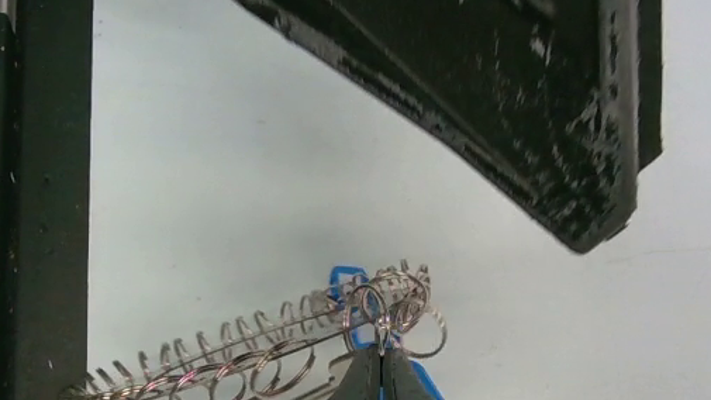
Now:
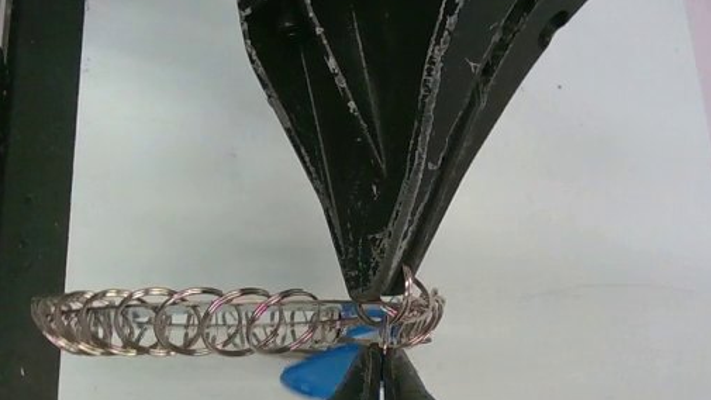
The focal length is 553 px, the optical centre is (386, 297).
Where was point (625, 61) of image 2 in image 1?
out of view
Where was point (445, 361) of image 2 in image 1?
[501, 340]
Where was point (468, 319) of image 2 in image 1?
[523, 292]
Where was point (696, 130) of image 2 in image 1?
out of view
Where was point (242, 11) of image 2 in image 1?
moved
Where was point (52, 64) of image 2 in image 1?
[63, 29]
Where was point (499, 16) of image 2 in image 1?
moved
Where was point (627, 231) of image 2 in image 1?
[702, 188]
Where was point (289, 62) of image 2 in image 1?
moved
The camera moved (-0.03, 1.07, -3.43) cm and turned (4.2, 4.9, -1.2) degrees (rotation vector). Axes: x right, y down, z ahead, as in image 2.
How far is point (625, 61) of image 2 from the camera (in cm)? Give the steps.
Match in image 1: out of view, so can't triangulate
Depth by eye ≈ 63.0 cm
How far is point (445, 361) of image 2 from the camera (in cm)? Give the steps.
Match in image 1: (501, 340)
Lens distortion: small
Corrected for the turn = (501, 340) rotated by (-4.2, -4.9, 1.2) degrees = (452, 382)
Disparity in y = 382 − 361 = 21 px
Pixels from centre = 382 − 297 = 85 px
Depth = (focal length × move down − pixels from centre × move ahead) ÷ disparity = (553 × 1.07 − 85 × (-3.43)) ÷ 21 = (591.71 − (-291.55)) ÷ 21 = 883.26 ÷ 21 = 42.1 cm
